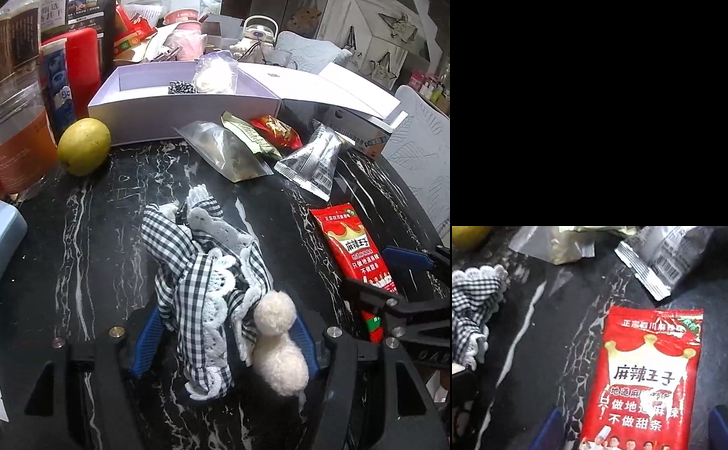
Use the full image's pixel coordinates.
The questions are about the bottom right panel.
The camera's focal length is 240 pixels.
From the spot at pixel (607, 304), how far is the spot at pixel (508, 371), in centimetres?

Roughly 8.3 centimetres.

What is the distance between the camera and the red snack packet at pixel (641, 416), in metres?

Roughly 0.114 metres.

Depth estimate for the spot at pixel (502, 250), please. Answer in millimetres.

Roughly 248 millimetres.

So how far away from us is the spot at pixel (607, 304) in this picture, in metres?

Roughly 0.168 metres.

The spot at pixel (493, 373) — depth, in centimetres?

Roughly 16.2 centimetres.

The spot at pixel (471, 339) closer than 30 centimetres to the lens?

Yes.

